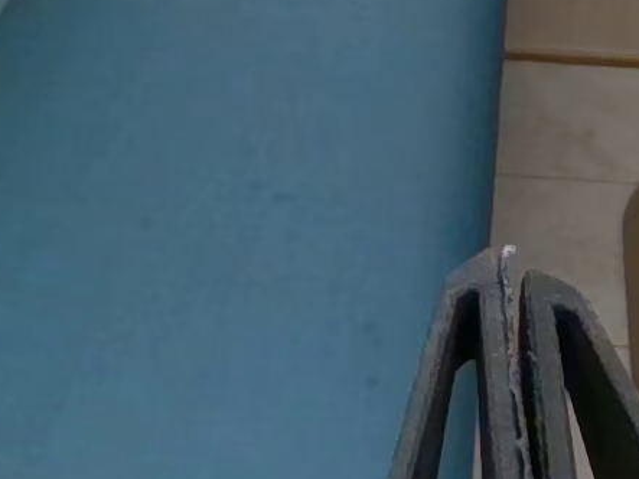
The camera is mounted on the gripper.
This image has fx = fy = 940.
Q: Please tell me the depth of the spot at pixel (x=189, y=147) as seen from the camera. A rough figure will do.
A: 85 centimetres
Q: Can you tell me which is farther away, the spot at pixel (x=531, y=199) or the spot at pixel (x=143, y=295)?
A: the spot at pixel (x=531, y=199)
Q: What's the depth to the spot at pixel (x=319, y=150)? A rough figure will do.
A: 83 centimetres
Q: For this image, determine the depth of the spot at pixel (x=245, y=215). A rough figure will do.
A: 78 centimetres
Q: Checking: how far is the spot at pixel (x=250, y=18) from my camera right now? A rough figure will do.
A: 100 centimetres
